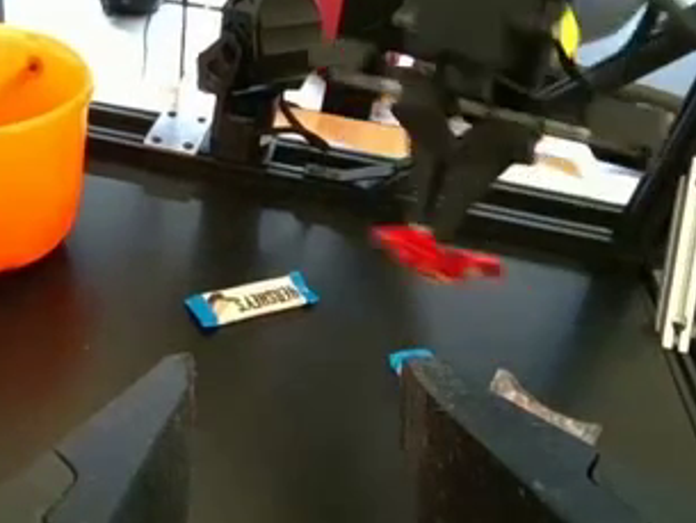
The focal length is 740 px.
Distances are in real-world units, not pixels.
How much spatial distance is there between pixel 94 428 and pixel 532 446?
0.149ft

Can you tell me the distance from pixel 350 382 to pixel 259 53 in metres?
0.27

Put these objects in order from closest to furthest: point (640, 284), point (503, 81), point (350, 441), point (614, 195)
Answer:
1. point (503, 81)
2. point (350, 441)
3. point (640, 284)
4. point (614, 195)

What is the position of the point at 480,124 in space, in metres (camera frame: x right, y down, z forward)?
(0.065, -0.070, 0.400)

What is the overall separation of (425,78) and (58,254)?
303 millimetres

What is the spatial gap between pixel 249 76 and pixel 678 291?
0.38m

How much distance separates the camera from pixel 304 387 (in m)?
0.49

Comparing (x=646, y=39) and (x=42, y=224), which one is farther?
(x=646, y=39)

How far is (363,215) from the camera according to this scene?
667mm

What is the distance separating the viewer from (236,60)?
1.972ft

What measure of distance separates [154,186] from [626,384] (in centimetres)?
40.0

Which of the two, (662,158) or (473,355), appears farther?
(662,158)

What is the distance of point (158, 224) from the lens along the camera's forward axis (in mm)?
592

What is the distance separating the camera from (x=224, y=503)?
1.335ft

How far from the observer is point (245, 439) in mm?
445

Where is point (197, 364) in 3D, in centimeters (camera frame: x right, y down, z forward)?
(-10.1, 6.8, 48.2)

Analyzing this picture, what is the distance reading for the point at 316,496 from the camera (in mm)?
426

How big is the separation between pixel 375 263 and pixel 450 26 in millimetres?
260

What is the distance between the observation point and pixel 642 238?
68.5 cm

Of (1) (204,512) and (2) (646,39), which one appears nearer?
(1) (204,512)

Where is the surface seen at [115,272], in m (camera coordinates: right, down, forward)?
(-0.175, 0.009, 0.535)

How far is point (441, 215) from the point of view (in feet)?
1.36

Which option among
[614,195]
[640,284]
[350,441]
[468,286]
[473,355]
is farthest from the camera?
[614,195]
